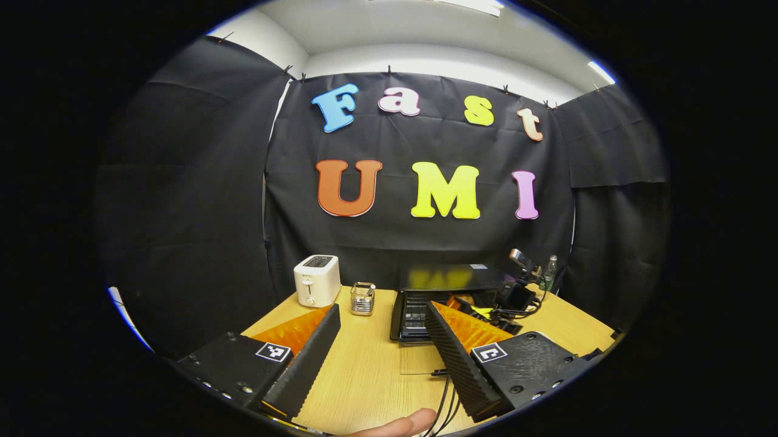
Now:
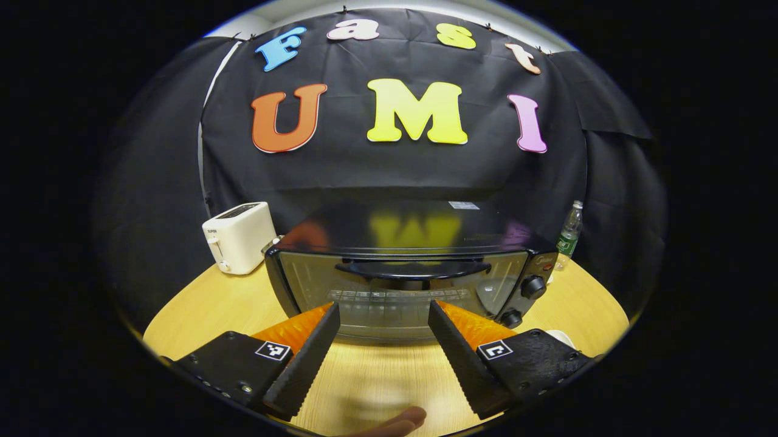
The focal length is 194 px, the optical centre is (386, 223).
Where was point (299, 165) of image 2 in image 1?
[358, 229]
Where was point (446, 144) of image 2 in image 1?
[465, 219]
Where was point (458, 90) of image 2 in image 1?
[476, 172]
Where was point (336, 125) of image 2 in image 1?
[388, 200]
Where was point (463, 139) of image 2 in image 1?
[477, 215]
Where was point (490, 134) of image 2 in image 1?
[496, 209]
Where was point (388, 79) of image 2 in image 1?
[427, 162]
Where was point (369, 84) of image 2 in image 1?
[413, 166]
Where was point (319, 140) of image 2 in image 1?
[374, 211]
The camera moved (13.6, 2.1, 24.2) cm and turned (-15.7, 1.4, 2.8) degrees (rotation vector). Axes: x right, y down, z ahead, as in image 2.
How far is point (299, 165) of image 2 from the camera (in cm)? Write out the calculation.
Match in image 1: (358, 229)
Lens distortion: too large to triangulate
Depth ≈ 54.4 cm
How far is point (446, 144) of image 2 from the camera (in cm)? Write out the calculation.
Match in image 1: (465, 219)
Lens distortion: too large to triangulate
Depth ≈ 52.3 cm
